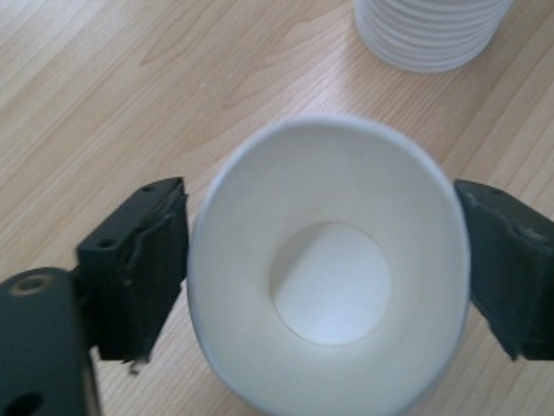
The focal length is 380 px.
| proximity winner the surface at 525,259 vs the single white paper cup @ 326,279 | The surface at 525,259 |
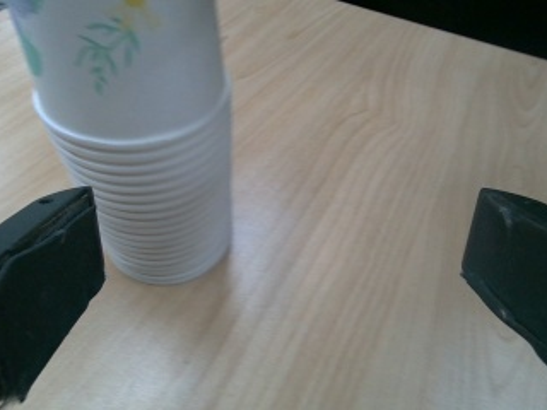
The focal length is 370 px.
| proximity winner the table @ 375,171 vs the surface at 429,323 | The surface at 429,323 |
